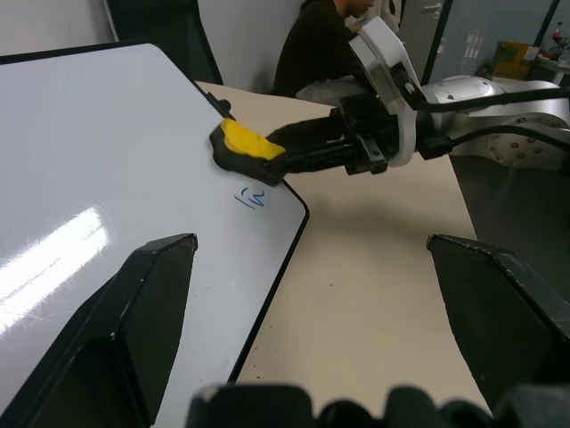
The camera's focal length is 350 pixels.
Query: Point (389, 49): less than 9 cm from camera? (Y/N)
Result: N
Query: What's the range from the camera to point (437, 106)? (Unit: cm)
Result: 22.3 cm
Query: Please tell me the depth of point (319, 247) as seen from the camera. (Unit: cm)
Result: 29.5 cm
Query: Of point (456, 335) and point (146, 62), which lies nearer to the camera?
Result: point (456, 335)
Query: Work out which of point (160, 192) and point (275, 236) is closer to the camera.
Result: point (160, 192)
